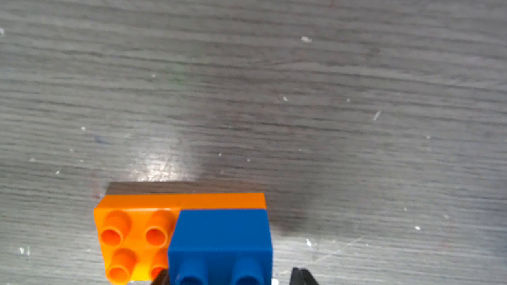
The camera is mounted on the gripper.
If you average the pixel positions of the orange brick at column 128, row 236 and the blue square brick at column 222, row 241, is the result to the left or right of the blue square brick at column 222, row 241?
[a] left
[b] right
Answer: a
Suppose the blue square brick at column 222, row 241 and the orange brick at column 128, row 236 swapped positions. From the camera's view, which side of the orange brick at column 128, row 236 would the blue square brick at column 222, row 241 sit on, right or left?
[a] right
[b] left
Answer: b
